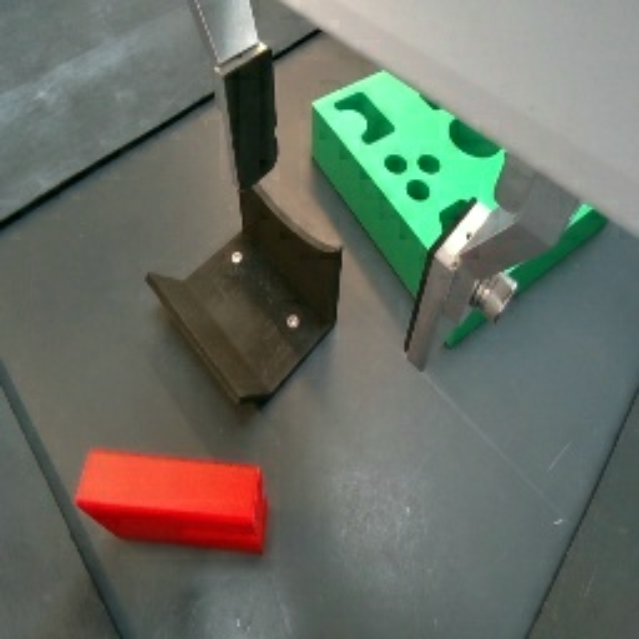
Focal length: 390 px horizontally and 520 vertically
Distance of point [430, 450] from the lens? around 11.6 inches
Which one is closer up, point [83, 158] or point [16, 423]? point [16, 423]
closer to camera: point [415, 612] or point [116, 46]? point [415, 612]
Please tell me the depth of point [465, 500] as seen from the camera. around 11.0 inches
